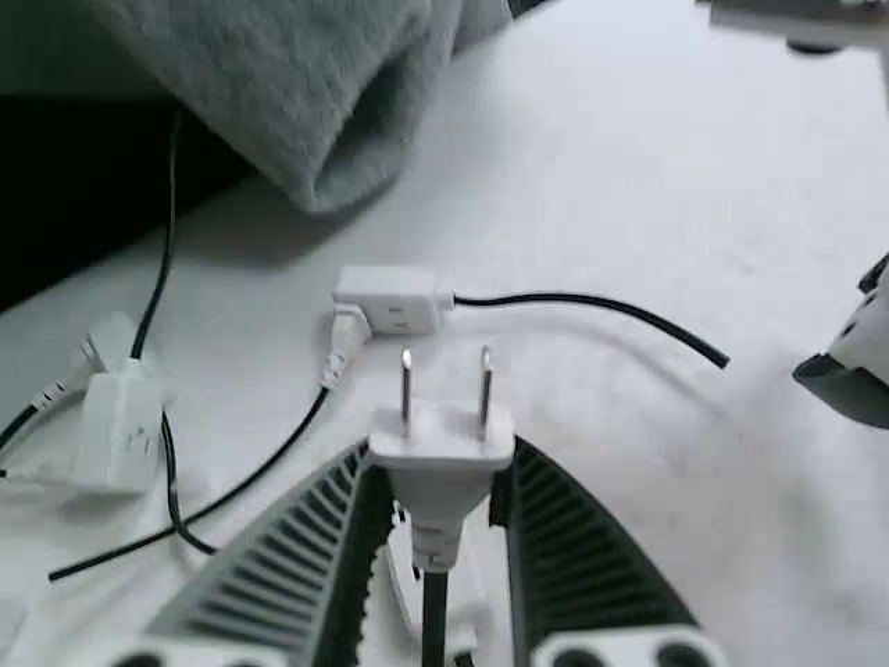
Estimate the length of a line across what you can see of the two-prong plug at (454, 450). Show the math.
True size ≈ 2.4 cm
Opposite edges: (389, 472), (513, 431)
Size in pixels = √((513 − 389)² + (472 − 431)²) = 131 px
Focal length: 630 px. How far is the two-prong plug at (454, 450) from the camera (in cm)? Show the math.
Depth = focal length × true size ÷ size in pixels = 630 × 2.4 ÷ 131 = 11.5 cm
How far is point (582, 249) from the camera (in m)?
0.291
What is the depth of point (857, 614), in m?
0.184
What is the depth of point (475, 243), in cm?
30.1
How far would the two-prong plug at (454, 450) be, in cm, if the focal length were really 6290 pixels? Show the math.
Depth = focal length × true size ÷ size in pixels = 6290 × 2.4 ÷ 131 = 115.2 cm
